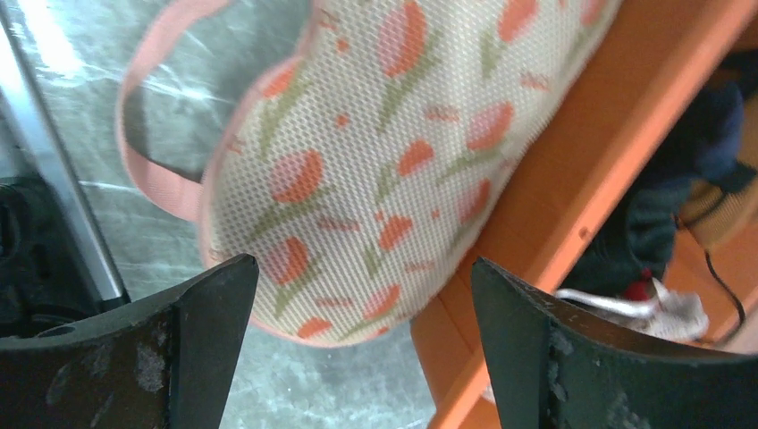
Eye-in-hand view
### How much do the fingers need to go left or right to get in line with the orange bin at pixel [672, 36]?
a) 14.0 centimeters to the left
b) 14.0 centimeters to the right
b)

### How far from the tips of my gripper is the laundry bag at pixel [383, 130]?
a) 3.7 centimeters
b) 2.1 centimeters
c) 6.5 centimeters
c)

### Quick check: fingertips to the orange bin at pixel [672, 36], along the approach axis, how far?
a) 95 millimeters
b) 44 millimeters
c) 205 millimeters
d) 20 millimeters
a)

